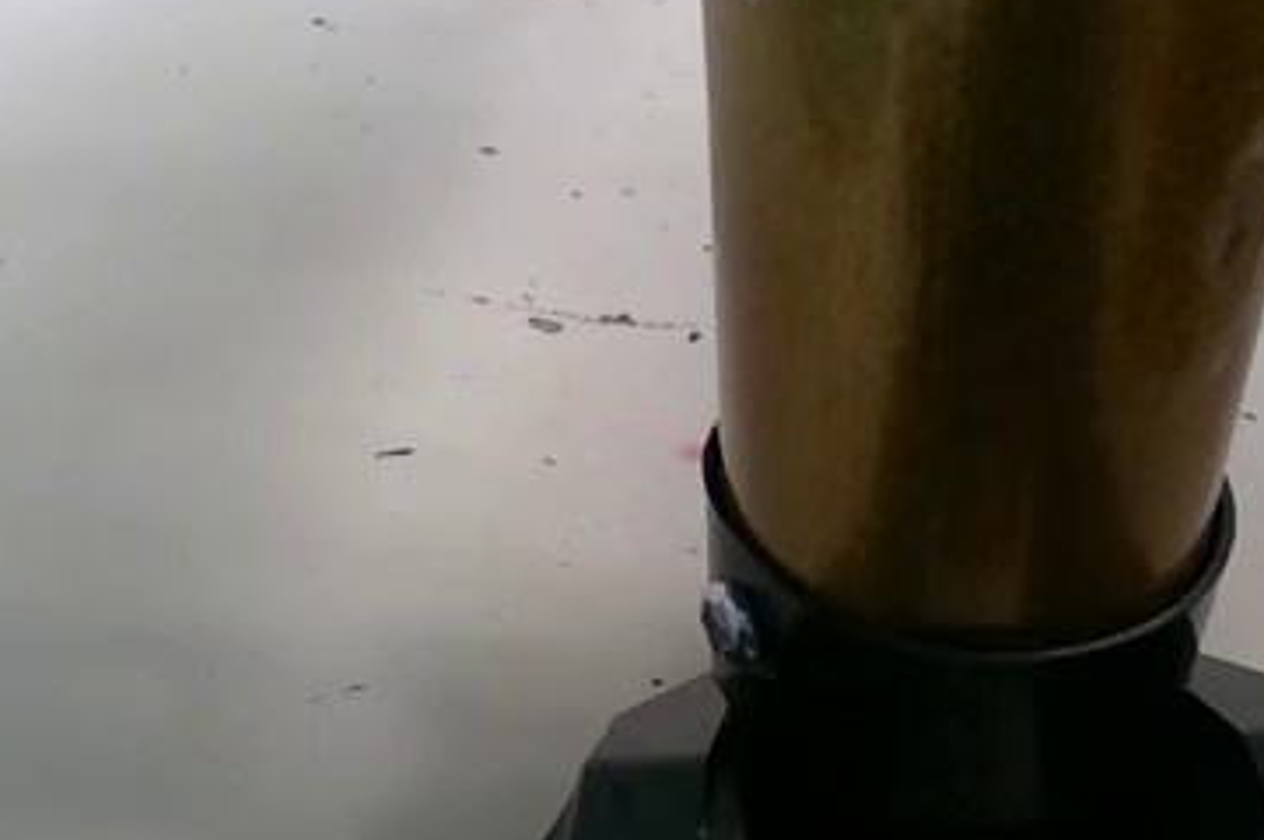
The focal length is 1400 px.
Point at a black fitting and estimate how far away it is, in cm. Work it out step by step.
Location: (954, 796)
Opposite edges: (723, 744), (1161, 792)
Size in pixels = sqrt((1161 - 723)^2 + (792 - 744)^2) = 441 px
Real size ≈ 2.6 cm
Distance from the camera = focal length * real size / size in pixels = 1400 * 2.6 / 441 = 8.3 cm
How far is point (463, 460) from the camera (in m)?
0.137
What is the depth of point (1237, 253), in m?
0.063
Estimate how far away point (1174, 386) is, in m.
0.066
